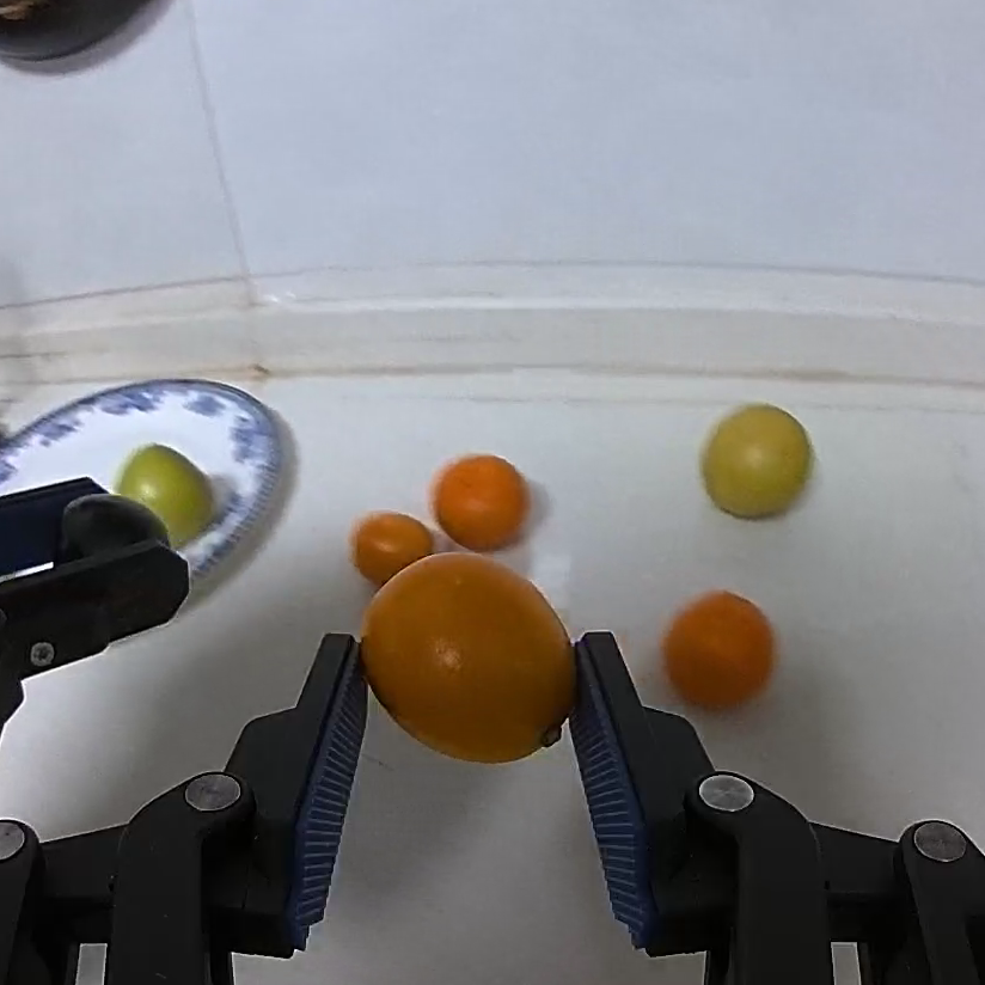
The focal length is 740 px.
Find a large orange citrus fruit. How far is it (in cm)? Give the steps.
Pixel: (478, 493)
Edge pixels: (433, 503), (528, 503)
Size in pixels = 528 - 433 = 95 px
Actual size: about 4.0 cm
Depth = focal length * actual size / size in pixels = 740 * 4.0 / 95 = 31.2 cm
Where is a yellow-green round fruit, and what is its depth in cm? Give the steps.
Pixel: (757, 460)
Edge pixels: (757, 404), (757, 518)
Size in pixels = 518 - 404 = 114 px
Actual size: about 4.9 cm
Depth = focal length * actual size / size in pixels = 740 * 4.9 / 114 = 31.8 cm
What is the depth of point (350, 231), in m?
0.411
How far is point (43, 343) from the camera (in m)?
0.482
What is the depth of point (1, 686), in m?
0.107
